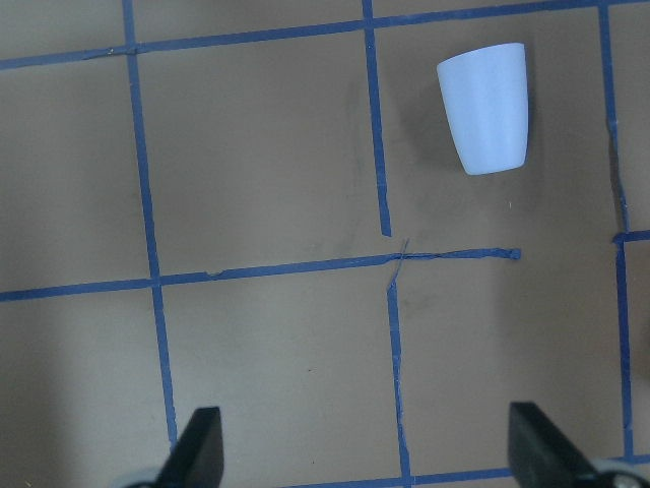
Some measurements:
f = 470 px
Query: How much space is there between your fingertips and the cup? (Unit: metres) Use a full sentence.
Result: The distance from the fingertips to the cup is 0.340 metres.
